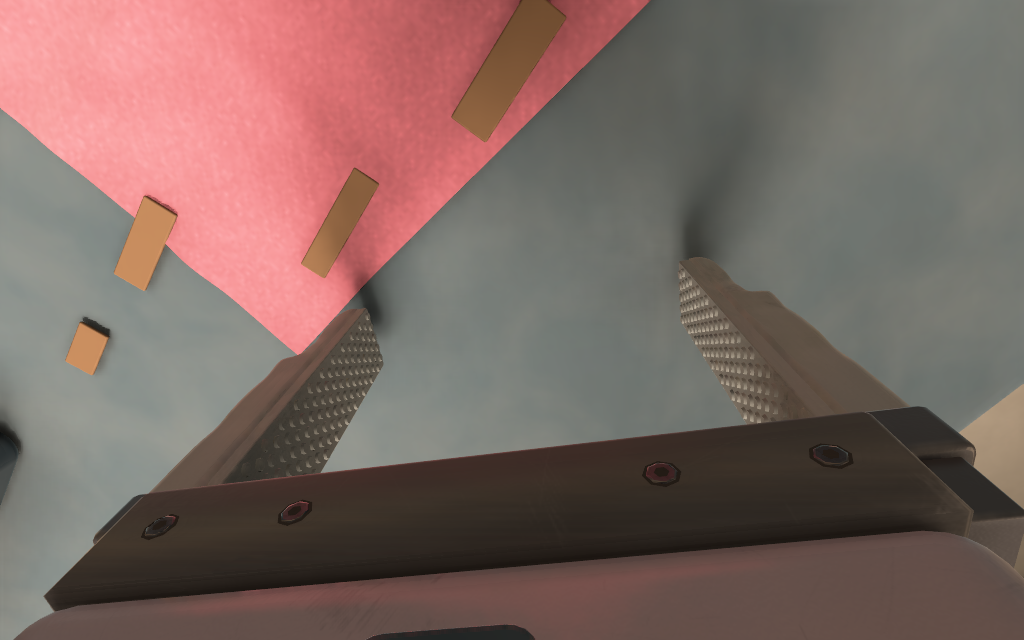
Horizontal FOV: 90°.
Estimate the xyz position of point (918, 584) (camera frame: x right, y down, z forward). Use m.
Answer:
(0.037, 0.024, 0.046)

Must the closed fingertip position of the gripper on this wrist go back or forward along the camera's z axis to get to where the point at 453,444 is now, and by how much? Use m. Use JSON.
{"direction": "forward", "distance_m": 0.039}

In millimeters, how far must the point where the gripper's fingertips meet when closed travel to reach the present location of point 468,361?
36

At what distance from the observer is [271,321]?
0.202 meters

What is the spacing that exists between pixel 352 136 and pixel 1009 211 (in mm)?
225

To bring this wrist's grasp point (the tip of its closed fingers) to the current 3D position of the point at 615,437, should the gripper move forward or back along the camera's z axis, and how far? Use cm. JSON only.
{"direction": "forward", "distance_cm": 3.3}

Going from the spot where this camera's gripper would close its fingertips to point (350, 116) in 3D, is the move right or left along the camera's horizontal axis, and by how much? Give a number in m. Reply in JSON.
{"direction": "left", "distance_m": 0.058}

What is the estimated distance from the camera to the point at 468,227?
0.186 meters

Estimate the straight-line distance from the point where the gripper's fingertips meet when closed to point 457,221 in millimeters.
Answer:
41

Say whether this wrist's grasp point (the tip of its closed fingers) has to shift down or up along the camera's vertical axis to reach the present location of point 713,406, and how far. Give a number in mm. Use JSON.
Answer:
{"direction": "down", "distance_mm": 37}

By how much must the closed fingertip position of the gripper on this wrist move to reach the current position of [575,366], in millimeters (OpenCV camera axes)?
(22, 20, 21)

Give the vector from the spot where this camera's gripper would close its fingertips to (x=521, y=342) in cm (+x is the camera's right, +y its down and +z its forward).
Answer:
(0.0, 1.1, 1.8)

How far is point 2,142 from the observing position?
18.2 centimetres

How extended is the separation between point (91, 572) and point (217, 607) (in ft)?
0.080

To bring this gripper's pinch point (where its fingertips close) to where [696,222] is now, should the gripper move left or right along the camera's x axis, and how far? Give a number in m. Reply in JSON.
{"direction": "right", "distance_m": 0.061}

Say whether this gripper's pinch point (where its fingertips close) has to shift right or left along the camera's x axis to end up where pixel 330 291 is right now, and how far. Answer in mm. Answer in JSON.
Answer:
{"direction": "left", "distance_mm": 74}

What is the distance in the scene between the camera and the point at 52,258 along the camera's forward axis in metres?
0.198

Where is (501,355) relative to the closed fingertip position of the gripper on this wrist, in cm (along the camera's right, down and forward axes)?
(-0.8, 1.6, 2.0)

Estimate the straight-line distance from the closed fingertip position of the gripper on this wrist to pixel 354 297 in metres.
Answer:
0.067

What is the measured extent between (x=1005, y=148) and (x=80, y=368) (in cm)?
35.3
